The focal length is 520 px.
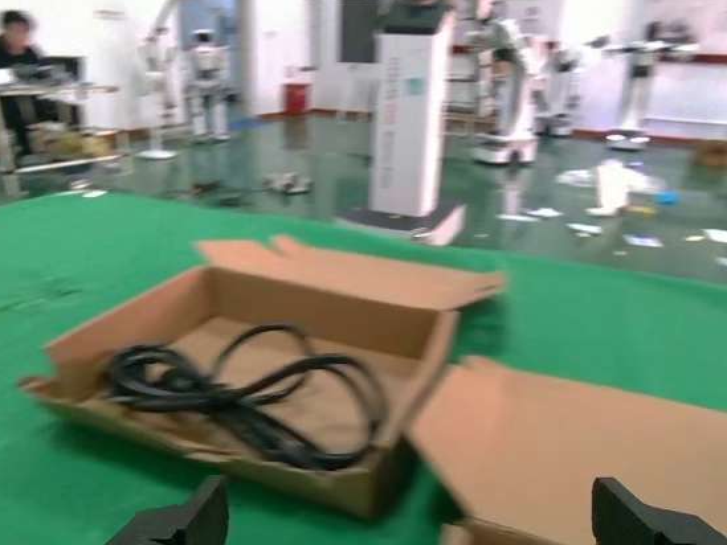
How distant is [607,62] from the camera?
599.3cm

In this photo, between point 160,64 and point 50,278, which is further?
point 160,64

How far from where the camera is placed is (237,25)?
6.250m

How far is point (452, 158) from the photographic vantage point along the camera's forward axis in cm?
565.8

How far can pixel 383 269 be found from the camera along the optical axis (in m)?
0.633

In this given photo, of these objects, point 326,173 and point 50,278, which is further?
point 326,173

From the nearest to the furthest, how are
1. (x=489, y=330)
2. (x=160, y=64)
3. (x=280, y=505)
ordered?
(x=280, y=505) → (x=489, y=330) → (x=160, y=64)

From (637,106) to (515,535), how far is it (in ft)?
22.428

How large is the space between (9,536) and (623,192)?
4.440 meters

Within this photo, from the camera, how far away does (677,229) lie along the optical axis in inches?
140.11

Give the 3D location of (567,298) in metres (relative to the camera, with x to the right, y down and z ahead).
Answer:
(0.234, 0.030, 0.591)

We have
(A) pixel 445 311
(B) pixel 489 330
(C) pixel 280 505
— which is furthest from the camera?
(B) pixel 489 330

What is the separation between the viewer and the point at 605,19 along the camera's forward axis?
5898 millimetres

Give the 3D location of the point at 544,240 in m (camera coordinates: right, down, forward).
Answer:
(1.149, -0.205, 3.265)

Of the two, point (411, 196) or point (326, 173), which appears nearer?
point (411, 196)

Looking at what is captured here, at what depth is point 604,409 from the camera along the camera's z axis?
1.249 ft

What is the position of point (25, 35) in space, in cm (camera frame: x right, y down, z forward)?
(-259.7, -183.0, 399.1)

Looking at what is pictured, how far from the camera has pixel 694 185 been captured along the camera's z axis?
4.854 meters

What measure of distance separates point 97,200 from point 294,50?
6519mm

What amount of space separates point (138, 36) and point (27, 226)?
18.063ft

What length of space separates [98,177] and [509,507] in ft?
16.437

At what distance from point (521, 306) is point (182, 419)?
369 mm

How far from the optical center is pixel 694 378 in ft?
1.458
